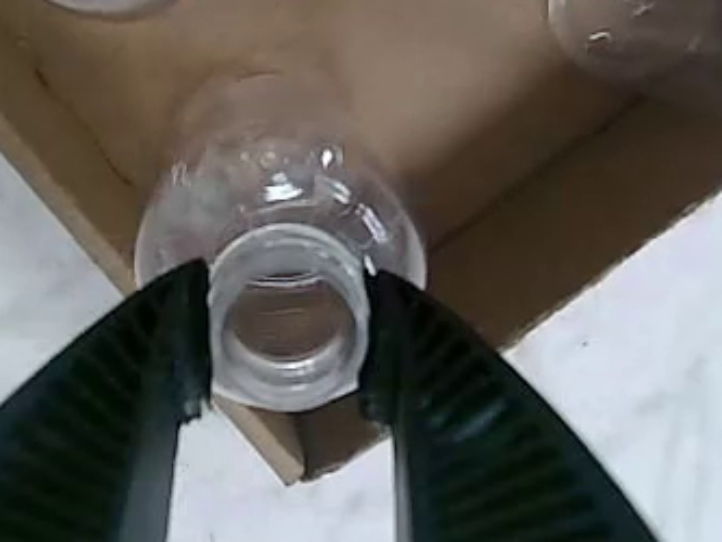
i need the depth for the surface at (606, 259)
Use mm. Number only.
208
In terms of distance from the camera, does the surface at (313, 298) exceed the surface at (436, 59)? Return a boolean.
False
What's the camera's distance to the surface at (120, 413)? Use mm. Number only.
109
